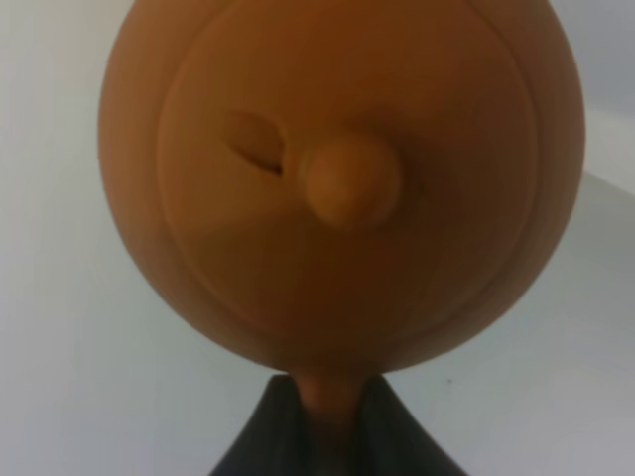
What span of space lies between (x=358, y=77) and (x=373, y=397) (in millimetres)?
55

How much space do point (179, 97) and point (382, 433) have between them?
0.06 meters

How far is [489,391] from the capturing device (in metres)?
0.27

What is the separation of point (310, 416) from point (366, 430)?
10mm

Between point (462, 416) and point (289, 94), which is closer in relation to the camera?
point (289, 94)

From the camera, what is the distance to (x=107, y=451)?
0.873 feet

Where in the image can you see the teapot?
[342,178]

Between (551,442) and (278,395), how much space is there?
0.21 m

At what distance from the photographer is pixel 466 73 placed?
89 mm

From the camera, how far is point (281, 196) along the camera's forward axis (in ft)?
0.30

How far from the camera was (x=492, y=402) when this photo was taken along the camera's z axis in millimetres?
269

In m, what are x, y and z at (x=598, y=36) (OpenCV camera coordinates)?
(0.099, -0.074, 0.217)

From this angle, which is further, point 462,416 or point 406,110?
point 462,416

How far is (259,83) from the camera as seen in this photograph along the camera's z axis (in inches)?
3.48

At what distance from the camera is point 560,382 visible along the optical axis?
26.4 cm

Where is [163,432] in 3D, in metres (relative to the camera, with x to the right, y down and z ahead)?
(-0.070, 0.083, 0.264)

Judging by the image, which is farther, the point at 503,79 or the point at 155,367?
the point at 155,367

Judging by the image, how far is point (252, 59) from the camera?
0.09 m
